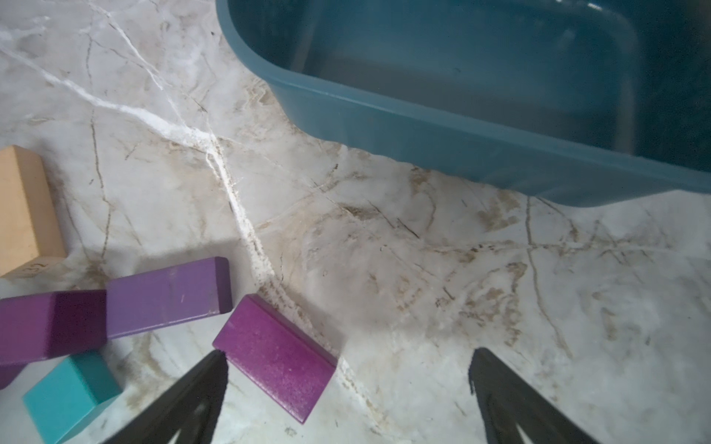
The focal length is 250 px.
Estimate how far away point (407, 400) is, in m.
0.134
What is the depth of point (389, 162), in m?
0.162
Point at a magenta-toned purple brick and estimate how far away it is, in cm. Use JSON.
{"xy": [274, 356], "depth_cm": 12.9}
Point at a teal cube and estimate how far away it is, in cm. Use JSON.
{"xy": [69, 396], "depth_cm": 12.8}
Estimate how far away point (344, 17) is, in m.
0.183
